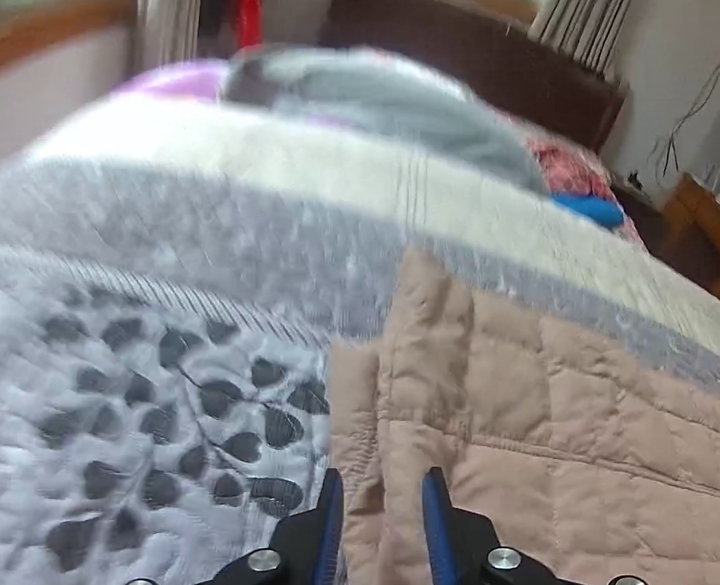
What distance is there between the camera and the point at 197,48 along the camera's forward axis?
154.6cm

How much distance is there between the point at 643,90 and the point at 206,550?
2890 mm

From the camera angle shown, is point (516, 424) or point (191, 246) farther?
point (191, 246)

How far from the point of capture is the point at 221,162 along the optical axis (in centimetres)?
40.1

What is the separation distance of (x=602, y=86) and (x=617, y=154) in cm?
48.0

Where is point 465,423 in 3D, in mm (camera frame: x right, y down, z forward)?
(51, 62, 190)

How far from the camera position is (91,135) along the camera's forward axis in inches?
16.13

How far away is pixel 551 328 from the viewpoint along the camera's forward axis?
269 millimetres

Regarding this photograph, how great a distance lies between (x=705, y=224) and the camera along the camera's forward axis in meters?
1.861

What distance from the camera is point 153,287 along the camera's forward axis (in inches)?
10.22

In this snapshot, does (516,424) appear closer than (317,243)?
Yes

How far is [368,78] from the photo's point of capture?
0.764 metres

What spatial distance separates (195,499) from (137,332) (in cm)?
11.1

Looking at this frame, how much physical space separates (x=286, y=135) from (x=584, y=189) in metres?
1.229

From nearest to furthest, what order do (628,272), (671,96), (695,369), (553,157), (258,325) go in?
(258,325) → (695,369) → (628,272) → (553,157) → (671,96)

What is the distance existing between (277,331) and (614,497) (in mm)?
224

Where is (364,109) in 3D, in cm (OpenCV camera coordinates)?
(0.4, -34.8, 73.9)

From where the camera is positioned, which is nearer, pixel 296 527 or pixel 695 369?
pixel 296 527

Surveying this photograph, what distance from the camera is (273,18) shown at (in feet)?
6.824

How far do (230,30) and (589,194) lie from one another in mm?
1693

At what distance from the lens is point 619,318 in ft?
1.222

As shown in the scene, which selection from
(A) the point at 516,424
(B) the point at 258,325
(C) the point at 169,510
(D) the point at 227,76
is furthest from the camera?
(D) the point at 227,76

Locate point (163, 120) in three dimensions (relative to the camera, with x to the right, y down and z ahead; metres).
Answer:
(-0.248, -0.228, 0.462)
